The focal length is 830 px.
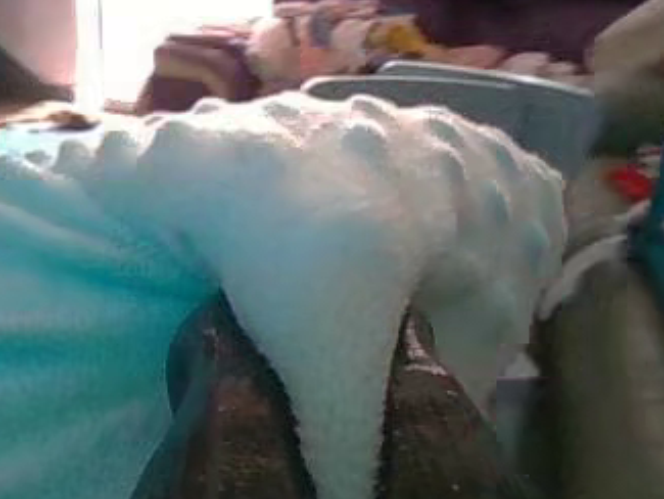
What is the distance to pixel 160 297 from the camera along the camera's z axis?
0.11 m

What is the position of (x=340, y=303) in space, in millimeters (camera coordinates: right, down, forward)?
(1, 5, 75)

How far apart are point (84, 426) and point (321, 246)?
4.4 cm

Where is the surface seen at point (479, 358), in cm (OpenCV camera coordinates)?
(2.2, 1.7, 13.2)

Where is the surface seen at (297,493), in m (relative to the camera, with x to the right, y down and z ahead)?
(-0.003, 0.018, 0.061)

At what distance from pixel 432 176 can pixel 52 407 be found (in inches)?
2.38

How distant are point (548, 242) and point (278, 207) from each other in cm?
7.4

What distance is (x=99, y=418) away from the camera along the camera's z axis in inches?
4.06

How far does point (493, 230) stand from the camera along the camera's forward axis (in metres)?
0.13

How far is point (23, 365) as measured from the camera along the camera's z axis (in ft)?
0.35

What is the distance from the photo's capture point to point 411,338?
7.6 centimetres

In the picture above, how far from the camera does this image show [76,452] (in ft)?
0.33

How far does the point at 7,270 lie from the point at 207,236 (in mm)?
38

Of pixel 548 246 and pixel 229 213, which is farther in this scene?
pixel 548 246

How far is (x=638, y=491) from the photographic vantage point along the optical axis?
2.868 ft

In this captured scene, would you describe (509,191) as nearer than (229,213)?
No

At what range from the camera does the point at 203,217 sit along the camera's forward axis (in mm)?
103

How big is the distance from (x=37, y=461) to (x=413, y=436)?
0.06 meters

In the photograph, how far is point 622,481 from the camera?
2.986 feet
